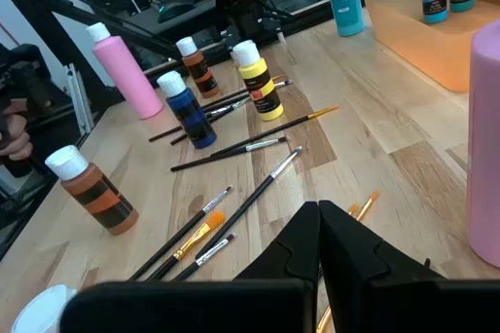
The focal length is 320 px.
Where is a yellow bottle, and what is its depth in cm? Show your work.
Position in the image: (254, 70)
Endpoints: (242, 41), (272, 119)
Size in pixels = √((272 - 242)² + (119 - 41)²) = 84 px
Real size ≈ 10.0 cm
Distance from the camera = focal length × real size / size in pixels = 320 × 10.0 / 84 = 38.1 cm
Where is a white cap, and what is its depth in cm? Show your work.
Position in the image: (66, 162)
Endpoints: (57, 151), (76, 175)
Size in pixels = √((76 - 57)² + (175 - 151)²) = 31 px
Real size ≈ 2.8 cm
Distance from the camera = focal length × real size / size in pixels = 320 × 2.8 / 31 = 28.9 cm
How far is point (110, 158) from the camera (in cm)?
48.9
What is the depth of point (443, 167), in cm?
26.5
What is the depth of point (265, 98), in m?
0.389
